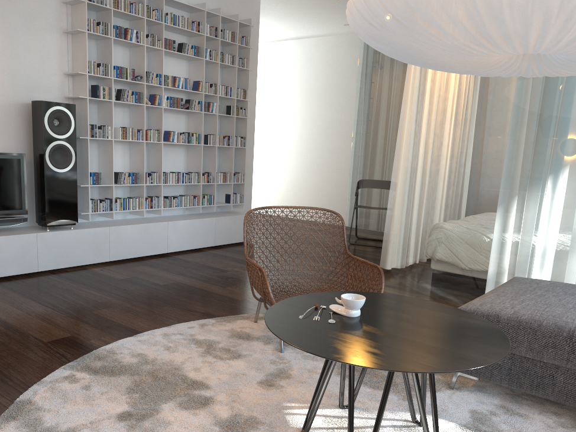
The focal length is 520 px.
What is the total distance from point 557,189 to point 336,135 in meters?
4.97

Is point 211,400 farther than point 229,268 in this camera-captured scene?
No

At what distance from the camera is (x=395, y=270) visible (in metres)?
3.81

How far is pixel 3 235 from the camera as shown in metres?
3.86

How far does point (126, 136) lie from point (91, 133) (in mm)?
338

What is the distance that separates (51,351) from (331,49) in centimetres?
642

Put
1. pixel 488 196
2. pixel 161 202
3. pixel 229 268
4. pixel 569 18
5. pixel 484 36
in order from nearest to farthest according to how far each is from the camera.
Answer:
1. pixel 569 18
2. pixel 484 36
3. pixel 488 196
4. pixel 229 268
5. pixel 161 202

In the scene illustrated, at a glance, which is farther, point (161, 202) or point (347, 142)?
point (347, 142)

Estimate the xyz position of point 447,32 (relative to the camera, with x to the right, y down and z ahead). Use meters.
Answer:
(0.54, -0.62, 1.81)

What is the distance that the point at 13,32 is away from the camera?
411cm

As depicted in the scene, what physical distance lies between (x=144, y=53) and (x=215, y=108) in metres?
1.01

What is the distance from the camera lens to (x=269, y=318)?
6.00 feet

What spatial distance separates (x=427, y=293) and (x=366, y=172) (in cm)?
99

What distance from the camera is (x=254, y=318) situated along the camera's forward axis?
10.7ft

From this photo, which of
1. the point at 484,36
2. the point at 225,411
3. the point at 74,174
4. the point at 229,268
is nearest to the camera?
the point at 484,36

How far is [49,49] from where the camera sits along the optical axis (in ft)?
14.2

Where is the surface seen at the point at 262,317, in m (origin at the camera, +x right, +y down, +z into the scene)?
(-0.16, 0.65, 3.29)

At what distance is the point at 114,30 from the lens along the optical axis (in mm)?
4545

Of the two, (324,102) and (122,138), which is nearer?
(122,138)

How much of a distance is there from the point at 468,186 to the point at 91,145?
3222 mm

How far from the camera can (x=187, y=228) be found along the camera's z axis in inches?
207

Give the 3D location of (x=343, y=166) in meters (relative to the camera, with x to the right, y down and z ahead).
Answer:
(0.82, -0.73, 7.88)

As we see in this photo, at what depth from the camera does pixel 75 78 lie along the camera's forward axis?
449 centimetres
